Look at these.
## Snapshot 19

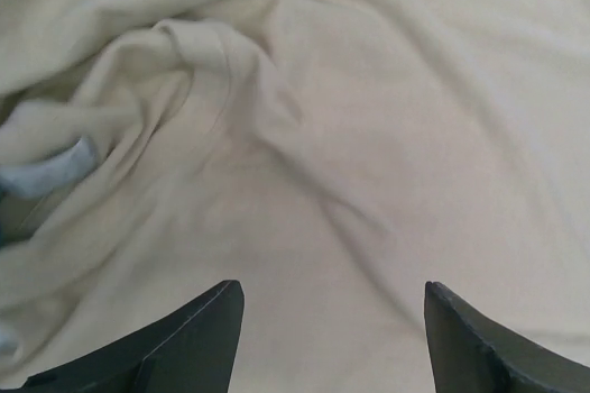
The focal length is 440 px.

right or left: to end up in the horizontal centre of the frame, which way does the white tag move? Right.
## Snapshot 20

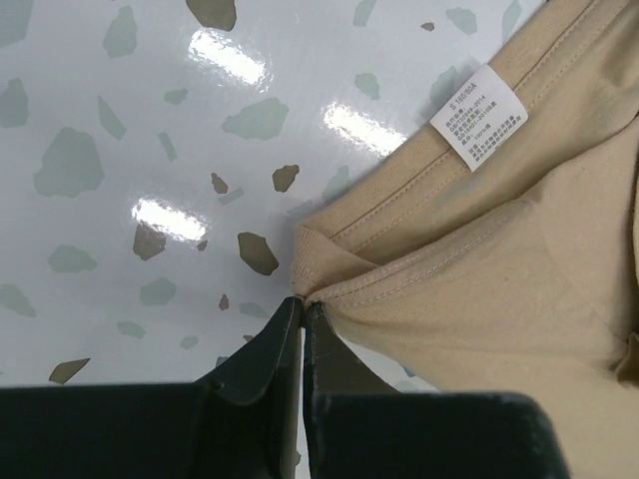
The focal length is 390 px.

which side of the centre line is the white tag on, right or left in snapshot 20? Right.
